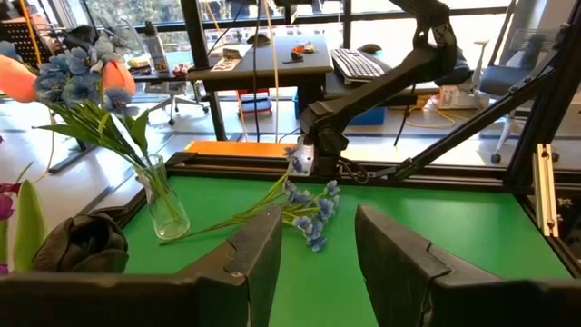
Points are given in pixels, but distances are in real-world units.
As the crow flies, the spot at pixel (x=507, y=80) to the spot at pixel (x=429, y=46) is 191.4 centimeters.
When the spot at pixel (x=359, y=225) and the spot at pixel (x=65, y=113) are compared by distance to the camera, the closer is the spot at pixel (x=359, y=225).
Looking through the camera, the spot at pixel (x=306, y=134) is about 58.3 centimeters away.
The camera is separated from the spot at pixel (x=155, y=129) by 303.6 centimeters.
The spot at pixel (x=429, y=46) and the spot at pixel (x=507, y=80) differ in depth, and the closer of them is the spot at pixel (x=429, y=46).
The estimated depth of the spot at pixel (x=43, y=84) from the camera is 30.1 centimeters.
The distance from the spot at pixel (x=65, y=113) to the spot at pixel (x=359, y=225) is 38.6 centimeters.
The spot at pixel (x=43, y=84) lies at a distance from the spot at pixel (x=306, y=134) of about 40.1 centimeters.
